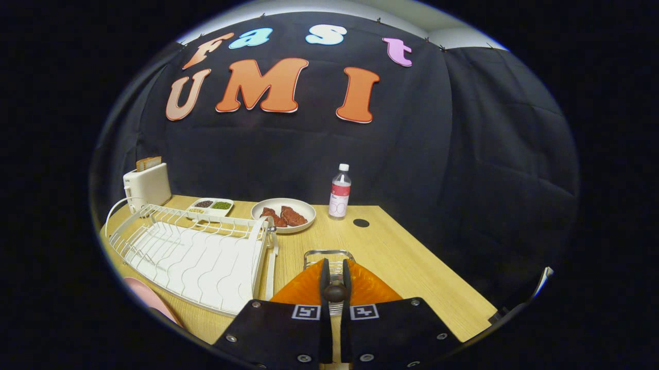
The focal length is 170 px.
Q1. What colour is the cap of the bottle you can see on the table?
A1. White

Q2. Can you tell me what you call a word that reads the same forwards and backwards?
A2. A palindrome

Q3. What's the distance from my viewpoint to the spot at pixel [226, 190] in inches? Round it. Tell me briefly.
A3. The spot at pixel [226, 190] sits about 24 in away.

Q4. Camera-to-spot at pixel [227, 236] range in inches? Round it. Tell me briefly.
A4. The depth is 13 in.

Q5. Which one's further back, the spot at pixel [294, 293] or the spot at pixel [362, 122]? Tell me briefly.
A5. The more distant is the spot at pixel [362, 122].

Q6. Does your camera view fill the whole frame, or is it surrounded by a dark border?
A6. Surrounded by a dark border

Q7. which is nearer, the spot at pixel [377, 186] or the spot seen at [370, 288]
Tell me briefly.
A7. It looks like the spot seen at [370, 288] is nearer.

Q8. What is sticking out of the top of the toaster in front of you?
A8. Bread is sticking out of the top of the toaster.

